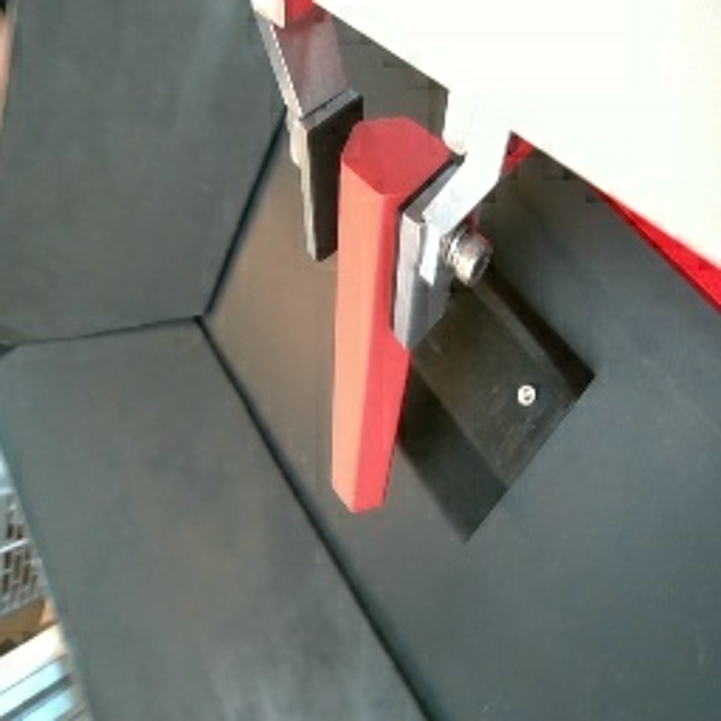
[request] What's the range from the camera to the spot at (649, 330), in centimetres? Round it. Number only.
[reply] 25
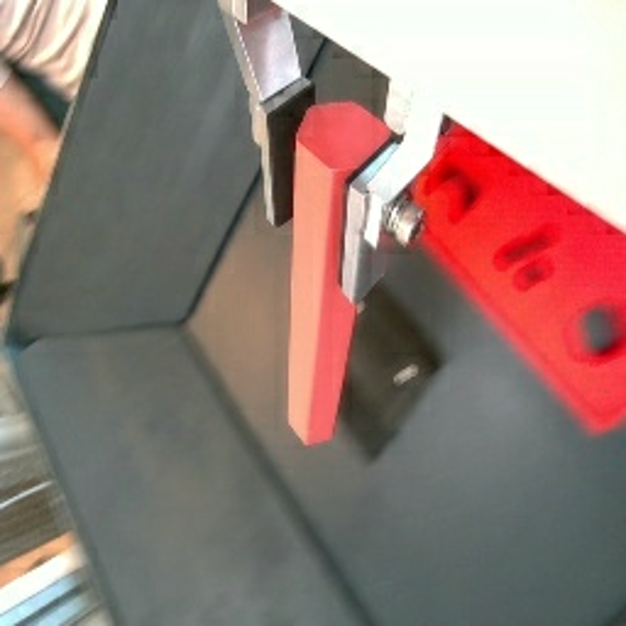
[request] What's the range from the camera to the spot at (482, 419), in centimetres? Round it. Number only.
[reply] 37
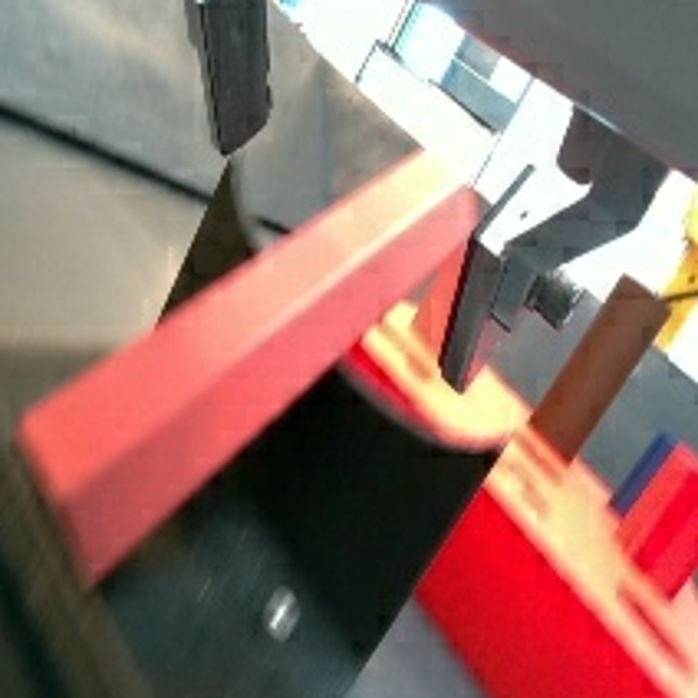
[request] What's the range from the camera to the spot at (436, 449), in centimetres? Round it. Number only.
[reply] 15
